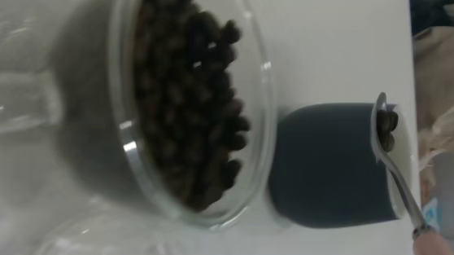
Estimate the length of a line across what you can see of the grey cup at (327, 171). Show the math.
Real size ≈ 8.8 cm
Opposite edges: (318, 105), (335, 227)
Size in the image = √((335 - 318)² + (227 - 105)²) = 123 px
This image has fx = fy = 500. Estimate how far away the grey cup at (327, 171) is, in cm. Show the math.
Depth = focal length × real size / size in the image = 500 × 8.8 / 123 = 35.8 cm
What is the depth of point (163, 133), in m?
0.15
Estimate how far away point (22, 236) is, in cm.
18.9
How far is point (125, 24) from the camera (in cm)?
12.7
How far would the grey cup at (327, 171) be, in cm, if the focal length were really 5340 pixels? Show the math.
Depth = focal length × real size / size in the image = 5340 × 8.8 / 123 = 382.0 cm
